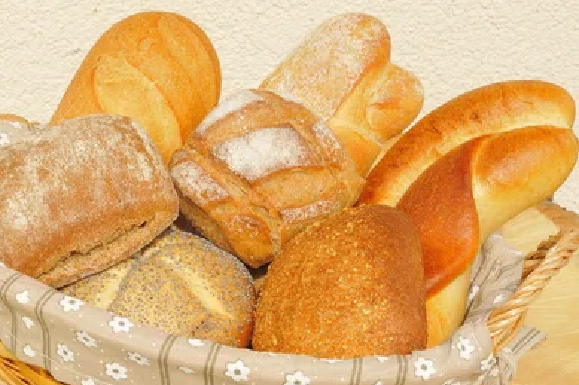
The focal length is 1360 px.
Measure the straight-line distance from the floured bread roll at 70,198 to the bread roll at 478,207.
21.4 cm
